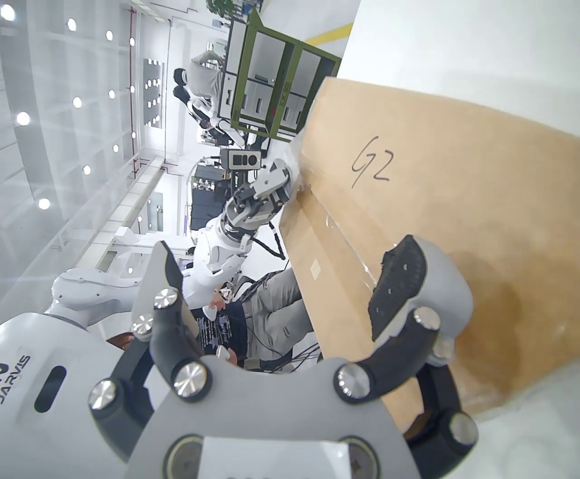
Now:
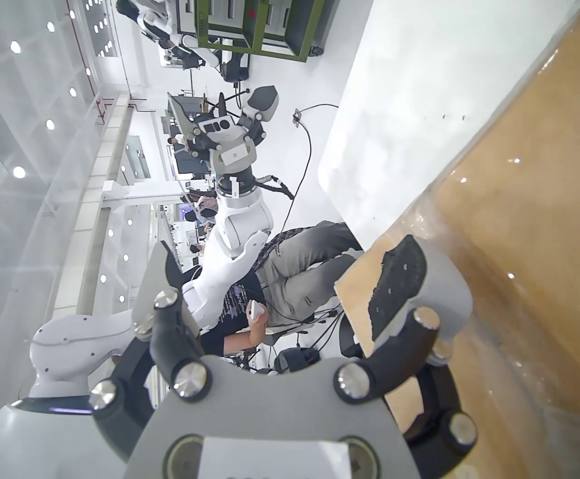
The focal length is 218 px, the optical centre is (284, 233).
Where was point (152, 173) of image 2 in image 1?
[164, 227]
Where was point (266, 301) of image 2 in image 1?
[248, 330]
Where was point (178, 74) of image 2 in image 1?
[210, 149]
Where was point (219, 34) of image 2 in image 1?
[247, 122]
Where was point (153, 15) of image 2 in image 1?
[200, 102]
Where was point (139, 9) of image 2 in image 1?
[190, 96]
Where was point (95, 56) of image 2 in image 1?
[143, 125]
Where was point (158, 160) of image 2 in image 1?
[174, 216]
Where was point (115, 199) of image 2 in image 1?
[124, 245]
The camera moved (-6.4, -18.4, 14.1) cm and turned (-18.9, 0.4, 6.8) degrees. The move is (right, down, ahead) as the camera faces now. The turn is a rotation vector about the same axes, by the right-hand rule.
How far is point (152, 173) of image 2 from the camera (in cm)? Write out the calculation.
Match in image 1: (164, 227)
Lens distortion: small
Without the rotation = (164, 227) rotated by (18.9, -0.4, -6.8) degrees = (151, 167)
Shift in y = 167 - 173 = -6 px, too small to triangulate
Estimated depth ≈ 572.8 cm
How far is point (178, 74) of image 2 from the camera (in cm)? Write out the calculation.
Match in image 1: (210, 149)
Lens distortion: too large to triangulate
Estimated depth ≈ 506.5 cm
